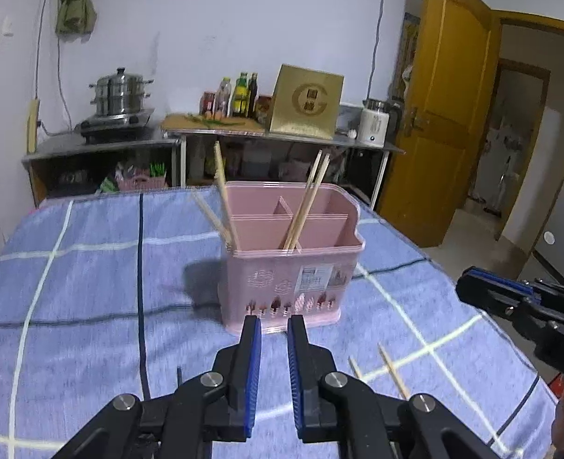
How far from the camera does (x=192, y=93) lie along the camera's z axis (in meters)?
1.398

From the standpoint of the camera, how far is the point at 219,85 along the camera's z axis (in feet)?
4.648

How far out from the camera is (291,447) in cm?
19.8

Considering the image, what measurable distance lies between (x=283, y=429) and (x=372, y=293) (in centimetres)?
24.3

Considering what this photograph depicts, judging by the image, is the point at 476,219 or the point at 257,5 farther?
the point at 476,219

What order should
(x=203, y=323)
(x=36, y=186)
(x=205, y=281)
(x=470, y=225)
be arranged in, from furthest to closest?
1. (x=470, y=225)
2. (x=36, y=186)
3. (x=205, y=281)
4. (x=203, y=323)

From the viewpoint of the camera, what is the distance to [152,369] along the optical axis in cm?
24.0

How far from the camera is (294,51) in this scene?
56.18 inches

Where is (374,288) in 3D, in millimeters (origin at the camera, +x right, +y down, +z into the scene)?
(139, 87, 407)

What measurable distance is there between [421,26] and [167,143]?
145.0 centimetres

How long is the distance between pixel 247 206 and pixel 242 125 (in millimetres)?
1006

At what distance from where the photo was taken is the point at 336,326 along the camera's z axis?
334 millimetres

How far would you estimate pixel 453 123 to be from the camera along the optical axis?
1.518 m

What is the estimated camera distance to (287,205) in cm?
35.0

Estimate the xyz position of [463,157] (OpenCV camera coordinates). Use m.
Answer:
(1.294, -0.535, 1.707)

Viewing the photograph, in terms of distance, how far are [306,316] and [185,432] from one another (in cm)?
28.5

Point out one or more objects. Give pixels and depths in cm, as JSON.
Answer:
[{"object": "cloth-covered bench", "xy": [85, 297], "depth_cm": 29.8}, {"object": "pink caddy", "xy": [294, 271], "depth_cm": 28.5}, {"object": "steel steamer pot", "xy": [120, 92], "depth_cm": 101.1}]

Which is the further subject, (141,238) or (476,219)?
(476,219)
